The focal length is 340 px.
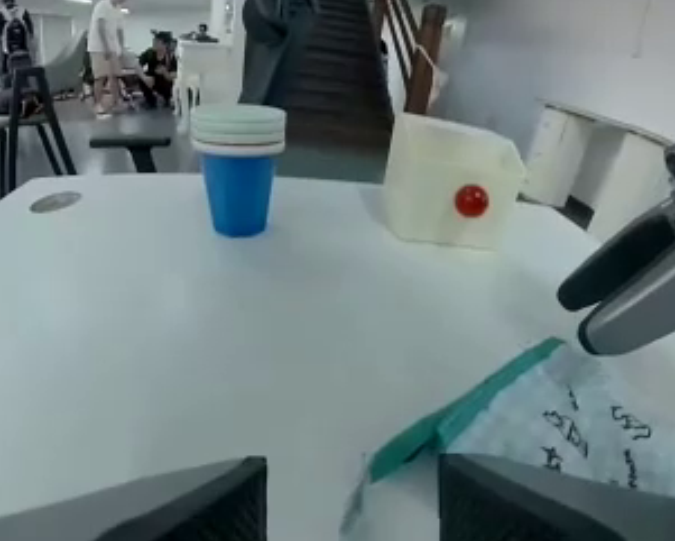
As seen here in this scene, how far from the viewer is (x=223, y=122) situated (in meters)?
0.226

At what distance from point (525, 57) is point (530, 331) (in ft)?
13.019

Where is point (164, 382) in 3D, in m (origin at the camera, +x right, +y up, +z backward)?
(-0.087, -0.055, -0.154)

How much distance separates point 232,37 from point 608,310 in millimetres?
2934

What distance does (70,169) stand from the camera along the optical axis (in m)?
1.228

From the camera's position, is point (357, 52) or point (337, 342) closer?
point (337, 342)

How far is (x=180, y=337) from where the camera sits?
0.181 metres

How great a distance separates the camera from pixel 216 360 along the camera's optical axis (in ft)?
0.563

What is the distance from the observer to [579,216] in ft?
7.332

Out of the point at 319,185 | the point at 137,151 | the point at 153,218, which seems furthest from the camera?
the point at 137,151

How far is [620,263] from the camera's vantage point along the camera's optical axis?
0.643 feet

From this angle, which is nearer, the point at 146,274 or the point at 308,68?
the point at 146,274

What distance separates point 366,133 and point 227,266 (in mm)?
3046

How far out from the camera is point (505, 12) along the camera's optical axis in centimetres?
310.9

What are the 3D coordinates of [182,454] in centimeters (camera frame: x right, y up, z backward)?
(-6.6, -7.7, -12.5)

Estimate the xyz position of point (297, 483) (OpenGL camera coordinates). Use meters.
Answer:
(-0.017, -0.086, -0.122)

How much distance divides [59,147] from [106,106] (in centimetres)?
363.6

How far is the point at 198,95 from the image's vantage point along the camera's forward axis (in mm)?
3034

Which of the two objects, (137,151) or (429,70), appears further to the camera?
(429,70)

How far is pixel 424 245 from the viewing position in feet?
1.043

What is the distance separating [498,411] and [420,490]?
53 millimetres

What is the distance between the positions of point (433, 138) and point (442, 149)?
1.5cm

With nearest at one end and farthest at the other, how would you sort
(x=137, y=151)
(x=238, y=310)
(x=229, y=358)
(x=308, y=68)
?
(x=229, y=358)
(x=238, y=310)
(x=137, y=151)
(x=308, y=68)
